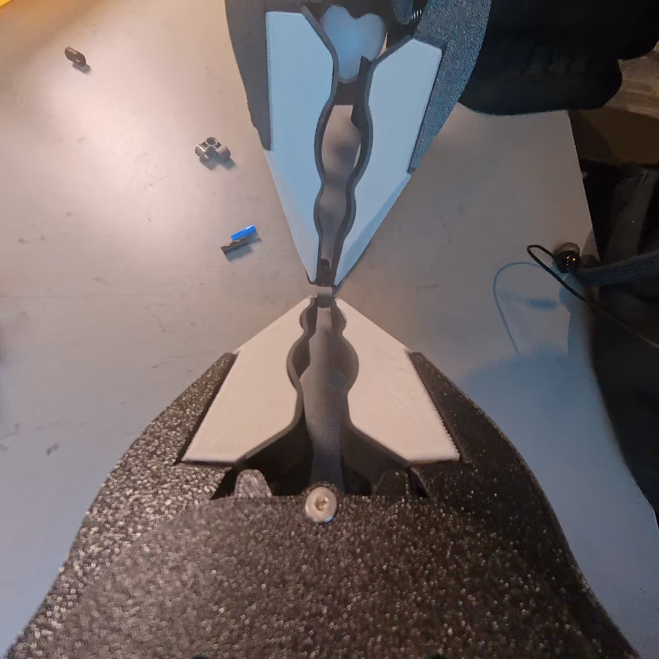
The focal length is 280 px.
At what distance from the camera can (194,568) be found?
0.044 metres

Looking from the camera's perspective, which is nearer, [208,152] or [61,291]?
[61,291]

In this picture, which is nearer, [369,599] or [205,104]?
[369,599]

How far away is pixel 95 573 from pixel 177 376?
10.8cm

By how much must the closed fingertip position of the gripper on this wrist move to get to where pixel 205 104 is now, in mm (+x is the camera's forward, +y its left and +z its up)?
(42, 87, 144)

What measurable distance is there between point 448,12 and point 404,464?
0.149 m

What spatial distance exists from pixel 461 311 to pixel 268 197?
14.5cm

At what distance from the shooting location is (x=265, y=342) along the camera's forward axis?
0.335 feet

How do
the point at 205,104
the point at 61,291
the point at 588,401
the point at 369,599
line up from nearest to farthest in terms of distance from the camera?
the point at 369,599, the point at 61,291, the point at 588,401, the point at 205,104

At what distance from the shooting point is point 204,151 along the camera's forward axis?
0.176 m

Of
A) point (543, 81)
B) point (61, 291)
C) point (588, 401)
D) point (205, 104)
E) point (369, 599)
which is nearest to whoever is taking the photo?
point (369, 599)

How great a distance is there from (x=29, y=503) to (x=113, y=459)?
3.5 centimetres

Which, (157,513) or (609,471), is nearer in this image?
(157,513)

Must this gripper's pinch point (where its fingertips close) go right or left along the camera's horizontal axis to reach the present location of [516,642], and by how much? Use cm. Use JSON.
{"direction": "right", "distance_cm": 2.6}

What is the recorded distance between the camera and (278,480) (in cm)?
13.7

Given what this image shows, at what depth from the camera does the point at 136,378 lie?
0.467 feet

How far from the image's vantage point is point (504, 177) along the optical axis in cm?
21.1

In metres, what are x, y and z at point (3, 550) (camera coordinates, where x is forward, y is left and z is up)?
(0.117, 0.139, -0.094)

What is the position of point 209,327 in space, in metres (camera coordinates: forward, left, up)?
(0.154, 0.067, 0.001)

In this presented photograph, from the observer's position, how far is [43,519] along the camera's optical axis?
0.122 m

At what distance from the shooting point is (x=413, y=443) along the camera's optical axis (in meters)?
0.068

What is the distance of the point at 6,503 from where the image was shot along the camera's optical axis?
12.2 cm

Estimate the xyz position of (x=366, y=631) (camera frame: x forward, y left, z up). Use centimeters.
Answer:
(3.8, -0.5, -4.2)

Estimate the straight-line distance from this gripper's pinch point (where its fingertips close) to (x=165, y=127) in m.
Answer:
0.166

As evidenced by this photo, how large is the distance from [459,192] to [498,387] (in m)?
0.139

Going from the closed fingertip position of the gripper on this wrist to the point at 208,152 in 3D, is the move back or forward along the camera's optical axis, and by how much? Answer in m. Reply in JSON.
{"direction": "forward", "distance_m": 0.026}

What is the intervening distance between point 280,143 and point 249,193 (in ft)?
0.242
